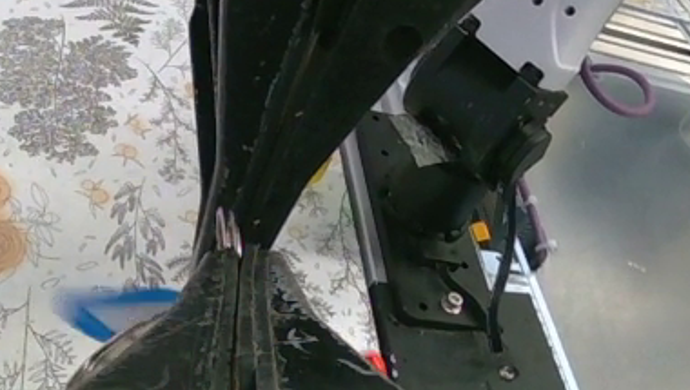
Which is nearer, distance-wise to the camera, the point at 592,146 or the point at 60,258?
the point at 60,258

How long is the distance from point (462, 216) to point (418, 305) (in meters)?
0.07

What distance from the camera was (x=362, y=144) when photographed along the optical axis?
593 mm

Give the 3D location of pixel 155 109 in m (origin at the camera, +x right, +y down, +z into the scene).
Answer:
(-0.137, -0.061, 0.549)

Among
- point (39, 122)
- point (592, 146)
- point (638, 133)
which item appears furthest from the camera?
point (638, 133)

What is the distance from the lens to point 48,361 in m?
0.39

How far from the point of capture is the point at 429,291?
20.31 inches

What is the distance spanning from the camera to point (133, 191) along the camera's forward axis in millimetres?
489

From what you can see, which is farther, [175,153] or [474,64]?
[175,153]

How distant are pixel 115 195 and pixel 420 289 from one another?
20.4 cm

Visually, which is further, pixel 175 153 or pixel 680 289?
pixel 680 289

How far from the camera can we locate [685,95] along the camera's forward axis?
879mm

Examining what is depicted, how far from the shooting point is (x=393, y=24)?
14.0 centimetres

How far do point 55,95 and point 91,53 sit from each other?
5.9 cm

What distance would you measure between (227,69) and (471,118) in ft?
1.10

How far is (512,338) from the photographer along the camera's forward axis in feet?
1.71

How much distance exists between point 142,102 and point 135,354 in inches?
19.07

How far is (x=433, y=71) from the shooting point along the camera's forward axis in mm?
477

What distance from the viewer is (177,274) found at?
458mm

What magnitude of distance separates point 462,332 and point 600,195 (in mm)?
238

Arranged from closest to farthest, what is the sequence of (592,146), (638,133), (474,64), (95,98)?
(474,64), (95,98), (592,146), (638,133)

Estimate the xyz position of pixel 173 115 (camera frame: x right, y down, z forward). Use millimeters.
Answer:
(-125, -58, 553)

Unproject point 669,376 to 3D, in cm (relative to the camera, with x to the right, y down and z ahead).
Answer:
(21.7, 12.3, 55.9)
